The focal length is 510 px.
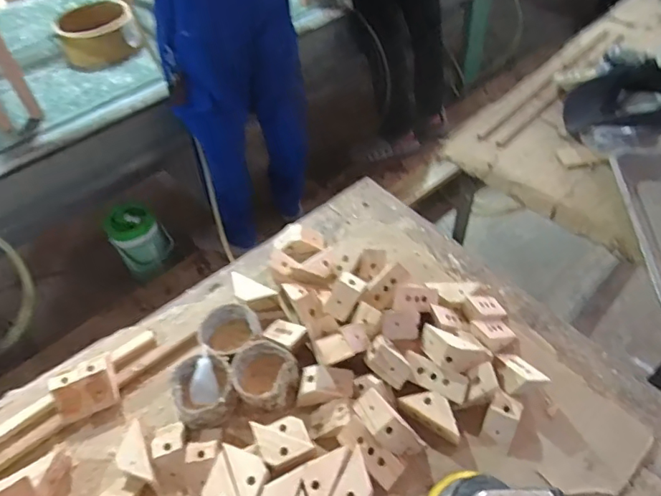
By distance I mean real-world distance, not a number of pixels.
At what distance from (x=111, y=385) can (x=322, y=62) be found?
154.1 cm

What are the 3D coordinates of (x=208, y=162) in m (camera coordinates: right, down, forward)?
(-0.356, -0.252, 1.507)

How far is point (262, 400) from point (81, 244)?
1.675 meters

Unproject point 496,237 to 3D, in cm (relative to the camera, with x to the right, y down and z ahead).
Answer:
(65.4, -4.1, 200.7)

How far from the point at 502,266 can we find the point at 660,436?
142.9 cm

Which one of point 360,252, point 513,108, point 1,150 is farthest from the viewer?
point 1,150

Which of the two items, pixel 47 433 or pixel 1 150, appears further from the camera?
pixel 1 150

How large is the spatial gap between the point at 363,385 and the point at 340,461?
0.360ft

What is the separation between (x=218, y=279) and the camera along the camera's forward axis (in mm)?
835

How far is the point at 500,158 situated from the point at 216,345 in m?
0.659

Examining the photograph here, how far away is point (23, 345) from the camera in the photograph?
170.2 cm

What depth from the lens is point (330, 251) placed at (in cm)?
81.8

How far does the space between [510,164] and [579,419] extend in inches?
20.52

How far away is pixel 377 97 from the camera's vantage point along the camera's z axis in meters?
1.924

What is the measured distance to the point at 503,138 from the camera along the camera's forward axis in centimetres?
105.1

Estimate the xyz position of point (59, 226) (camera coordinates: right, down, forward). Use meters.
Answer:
(-1.053, -0.086, 2.018)

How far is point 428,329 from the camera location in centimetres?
69.8

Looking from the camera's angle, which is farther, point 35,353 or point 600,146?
point 35,353

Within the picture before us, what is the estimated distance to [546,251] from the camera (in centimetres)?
185.5

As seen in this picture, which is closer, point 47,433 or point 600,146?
point 47,433

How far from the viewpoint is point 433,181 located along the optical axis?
2059 mm

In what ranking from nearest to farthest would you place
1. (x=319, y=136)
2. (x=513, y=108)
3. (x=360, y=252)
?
(x=360, y=252), (x=513, y=108), (x=319, y=136)

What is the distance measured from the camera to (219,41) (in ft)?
4.304
